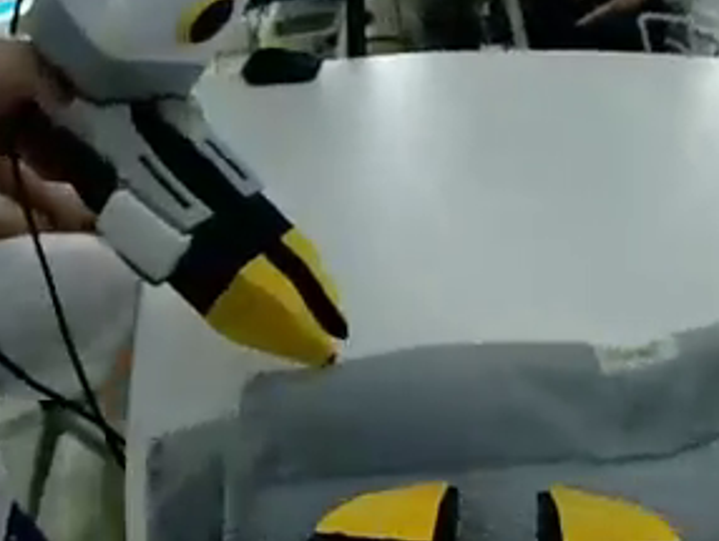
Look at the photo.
By how much does the camera's distance to point x=659, y=8 exceed its distance to point x=214, y=245? 1504mm
Can you see whether point x=338, y=333 or point x=106, y=8 is farther from the camera? Point x=338, y=333
Determine the distance from point x=204, y=247 to point x=338, y=333. 67mm
Check which of point x=46, y=66 and point x=629, y=200 is farther from the camera. Point x=629, y=200
